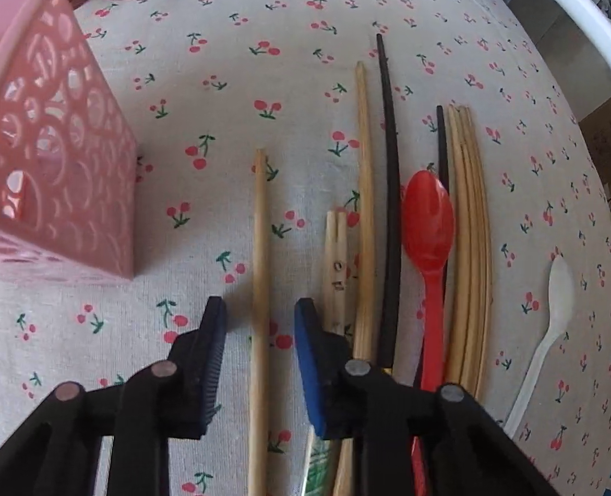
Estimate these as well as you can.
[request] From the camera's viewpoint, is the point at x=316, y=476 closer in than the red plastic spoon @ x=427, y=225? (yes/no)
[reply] yes
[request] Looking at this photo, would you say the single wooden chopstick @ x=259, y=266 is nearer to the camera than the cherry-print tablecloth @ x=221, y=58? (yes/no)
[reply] yes
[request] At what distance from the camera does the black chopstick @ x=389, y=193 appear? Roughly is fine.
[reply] approx. 148 mm
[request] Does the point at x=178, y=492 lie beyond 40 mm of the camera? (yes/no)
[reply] yes
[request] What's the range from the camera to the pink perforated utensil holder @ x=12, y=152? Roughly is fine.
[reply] approx. 40 mm
